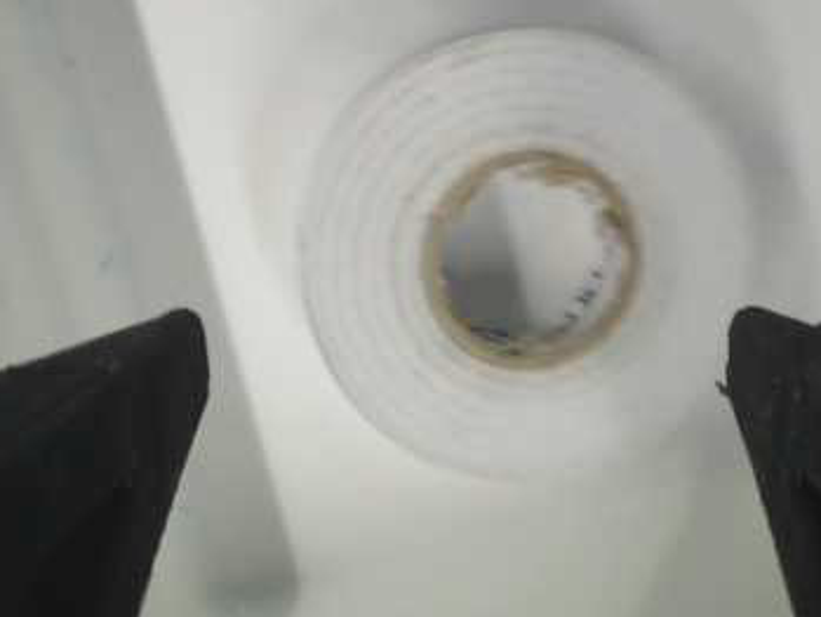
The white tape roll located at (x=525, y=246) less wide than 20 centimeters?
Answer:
Yes.
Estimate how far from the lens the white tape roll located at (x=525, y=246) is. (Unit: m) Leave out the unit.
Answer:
0.257
